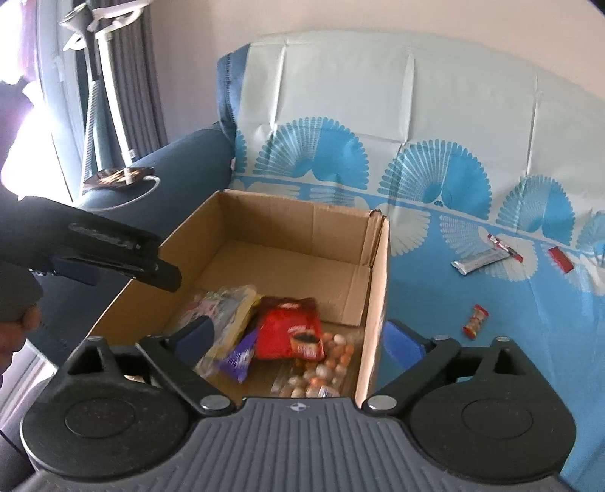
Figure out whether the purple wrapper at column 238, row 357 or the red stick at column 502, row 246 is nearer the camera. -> the purple wrapper
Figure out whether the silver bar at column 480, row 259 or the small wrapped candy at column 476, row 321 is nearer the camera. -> the small wrapped candy
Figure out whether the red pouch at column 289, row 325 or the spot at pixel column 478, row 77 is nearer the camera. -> the red pouch at column 289, row 325
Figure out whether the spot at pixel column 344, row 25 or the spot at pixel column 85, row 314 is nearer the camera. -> the spot at pixel column 85, row 314
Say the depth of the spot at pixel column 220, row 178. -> 64.2 cm
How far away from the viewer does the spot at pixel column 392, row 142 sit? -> 57.4 cm
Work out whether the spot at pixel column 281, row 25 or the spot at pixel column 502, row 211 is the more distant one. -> the spot at pixel column 281, row 25
